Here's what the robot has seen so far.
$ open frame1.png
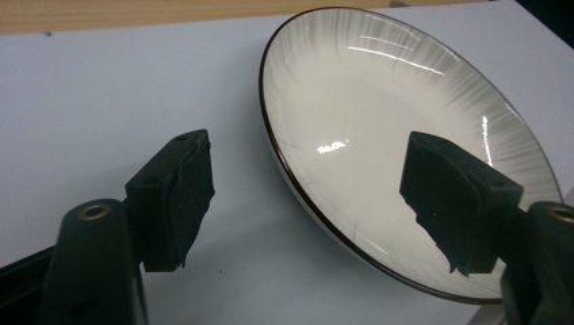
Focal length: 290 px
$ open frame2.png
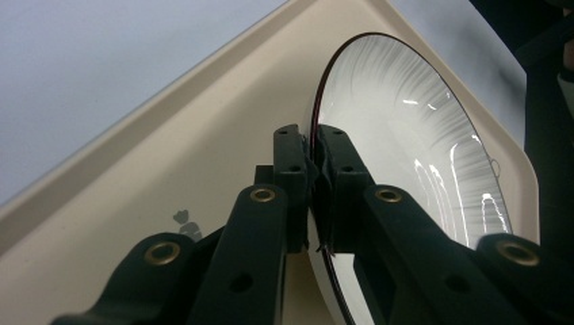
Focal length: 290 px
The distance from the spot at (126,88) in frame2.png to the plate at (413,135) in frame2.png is 0.175 m.
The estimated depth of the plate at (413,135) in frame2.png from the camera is 0.202 m.
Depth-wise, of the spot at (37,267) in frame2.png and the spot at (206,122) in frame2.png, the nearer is the spot at (37,267) in frame2.png.
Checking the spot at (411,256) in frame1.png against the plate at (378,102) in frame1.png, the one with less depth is the spot at (411,256) in frame1.png.
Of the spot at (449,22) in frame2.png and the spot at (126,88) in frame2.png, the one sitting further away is the spot at (449,22) in frame2.png.
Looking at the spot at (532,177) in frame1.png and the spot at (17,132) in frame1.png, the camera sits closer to the spot at (17,132) in frame1.png.
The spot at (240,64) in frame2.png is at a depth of 0.166 m.
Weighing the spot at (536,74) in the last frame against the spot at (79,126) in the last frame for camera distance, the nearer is the spot at (79,126) in the last frame.
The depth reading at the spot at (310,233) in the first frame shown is 0.138 m.
